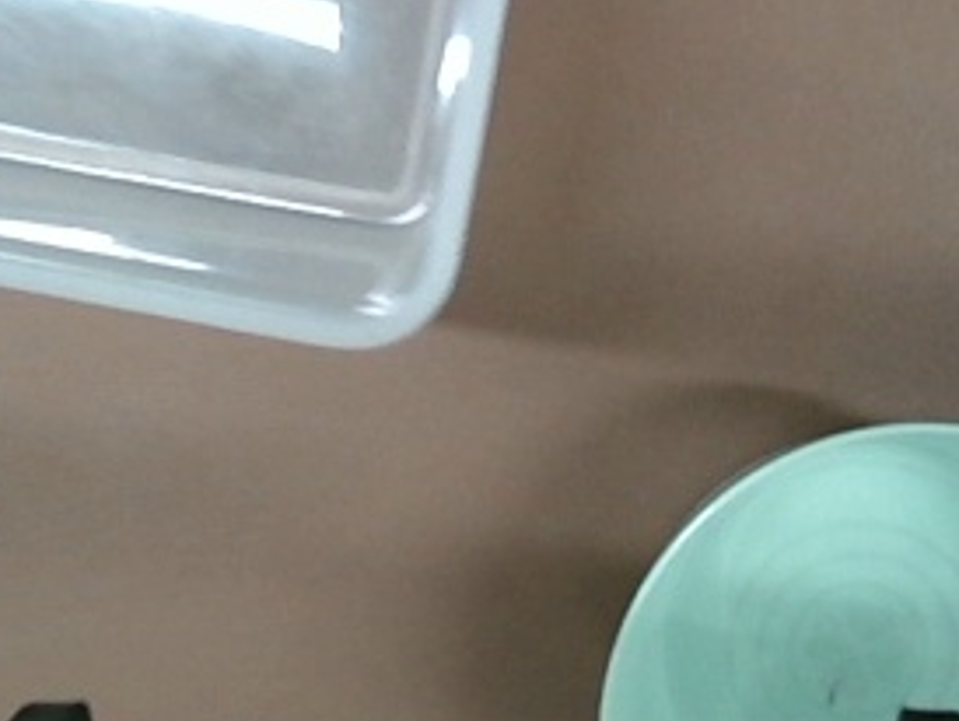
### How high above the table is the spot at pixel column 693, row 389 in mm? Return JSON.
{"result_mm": 0}

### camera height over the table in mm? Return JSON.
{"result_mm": 289}

